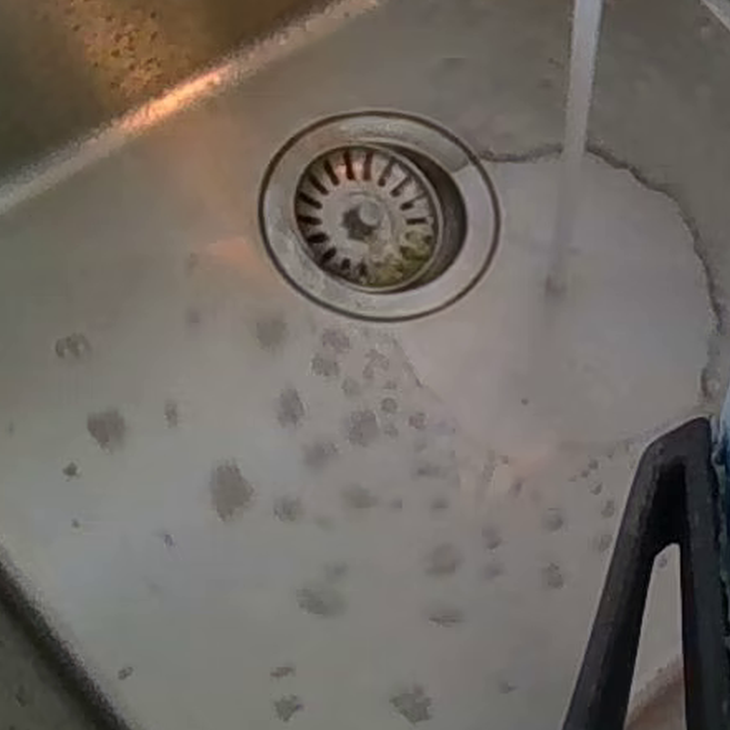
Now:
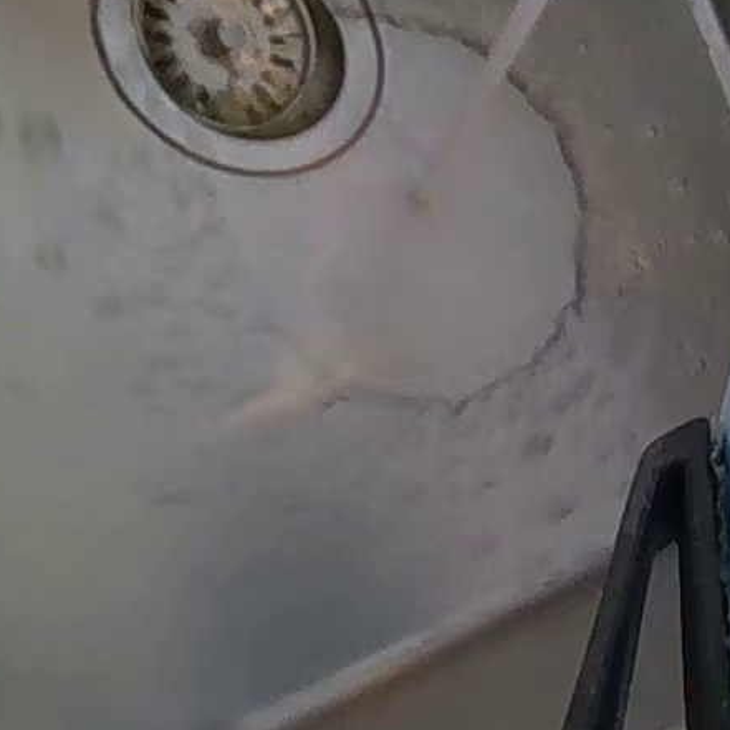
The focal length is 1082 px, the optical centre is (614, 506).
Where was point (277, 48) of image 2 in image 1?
[408, 212]
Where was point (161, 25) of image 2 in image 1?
[316, 228]
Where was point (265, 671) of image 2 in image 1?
[545, 719]
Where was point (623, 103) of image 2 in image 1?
[706, 145]
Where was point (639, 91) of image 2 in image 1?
[717, 130]
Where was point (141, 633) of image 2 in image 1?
[436, 713]
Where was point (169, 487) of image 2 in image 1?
[425, 588]
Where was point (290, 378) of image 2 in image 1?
[495, 470]
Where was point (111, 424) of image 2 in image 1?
[366, 550]
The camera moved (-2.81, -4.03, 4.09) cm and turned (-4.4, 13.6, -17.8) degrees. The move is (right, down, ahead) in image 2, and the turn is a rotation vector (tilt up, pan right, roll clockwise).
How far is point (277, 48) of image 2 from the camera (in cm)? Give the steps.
In image 1: (408, 212)
Lens distortion: small
Corrected for the turn = (408, 212) rotated by (4.4, -13.6, 17.8) degrees = (246, 2)
Parallax in y = 2 - 48 = -46 px
Pixels from centre = 2 - 506 = -504 px
Depth = (focal length * move down - pixels from centre * move ahead) / parallax = (1082 * (-4.03) - (-504) * 4.09) / (-46) = (-4360.46 - (-2061.36)) / (-46) = -2299.1 / (-46) = 50.0 cm
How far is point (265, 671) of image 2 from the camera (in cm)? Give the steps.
In image 1: (545, 719)
Lens distortion: small
Corrected for the turn = (545, 719) rotated by (4.4, -13.6, 17.8) degrees = (232, 570)
Parallax in y = 570 - 671 = -101 px
Pixels from centre = 570 - 506 = 64 px
Depth = (focal length * move down - pixels from centre * move ahead) / parallax = (1082 * (-4.03) - 64 * 4.09) / (-101) = (-4360.46 - 261.76) / (-101) = -4622.22 / (-101) = 45.8 cm
